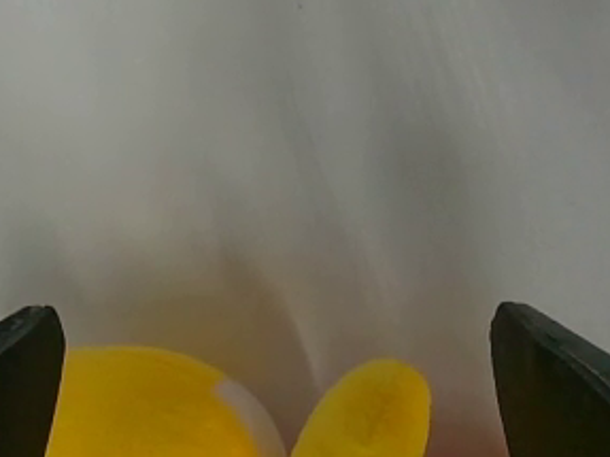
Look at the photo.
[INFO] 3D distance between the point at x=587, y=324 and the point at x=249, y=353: 9.2 centimetres
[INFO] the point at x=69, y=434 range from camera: 18.3 centimetres
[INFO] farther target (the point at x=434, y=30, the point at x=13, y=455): the point at x=434, y=30
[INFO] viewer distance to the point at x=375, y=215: 21.4 centimetres
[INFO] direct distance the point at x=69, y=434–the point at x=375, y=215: 9.1 centimetres
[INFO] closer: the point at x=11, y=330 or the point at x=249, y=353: the point at x=11, y=330
